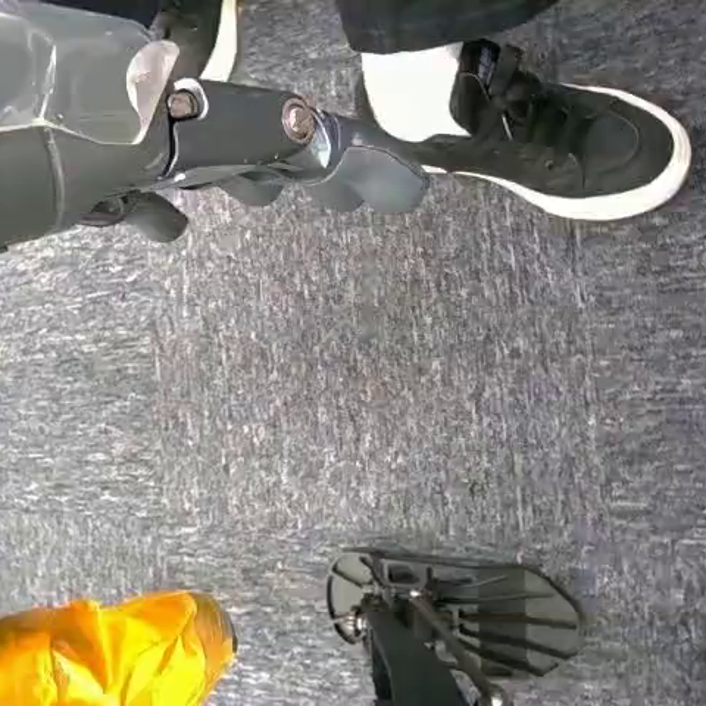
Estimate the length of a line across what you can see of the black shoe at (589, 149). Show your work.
Physical span ≈ 18.7 cm
Endpoints: (450, 101), (682, 182)
Apparent span = √((682 − 450)² + (182 − 101)²) = 246 px
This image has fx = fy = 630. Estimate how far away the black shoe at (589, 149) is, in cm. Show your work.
Depth = focal length × physical span / apparent span = 630 × 18.7 / 246 = 47.9 cm
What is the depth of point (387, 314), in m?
0.633
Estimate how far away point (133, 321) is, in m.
0.797
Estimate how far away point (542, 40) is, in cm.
55.8
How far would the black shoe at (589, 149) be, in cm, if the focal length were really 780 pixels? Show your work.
Depth = focal length × physical span / apparent span = 780 × 18.7 / 246 = 59.3 cm
